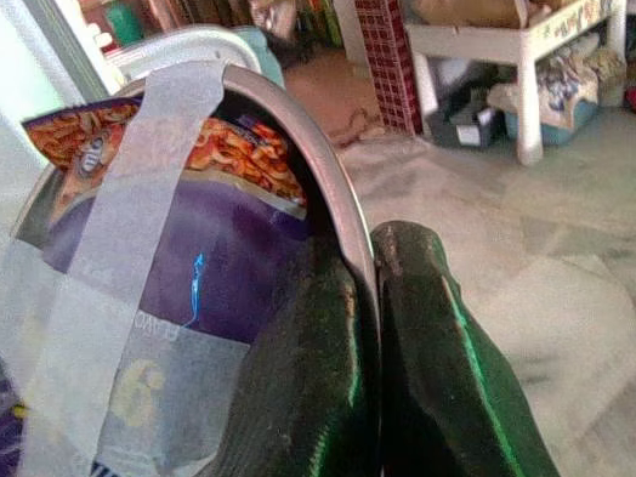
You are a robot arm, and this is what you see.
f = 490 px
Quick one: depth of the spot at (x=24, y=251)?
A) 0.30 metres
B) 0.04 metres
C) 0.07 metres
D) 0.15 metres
D

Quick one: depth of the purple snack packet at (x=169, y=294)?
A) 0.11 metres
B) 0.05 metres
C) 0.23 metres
A

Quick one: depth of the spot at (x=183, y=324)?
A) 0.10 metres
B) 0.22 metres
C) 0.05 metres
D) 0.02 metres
A

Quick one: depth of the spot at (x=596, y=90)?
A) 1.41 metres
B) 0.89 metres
A

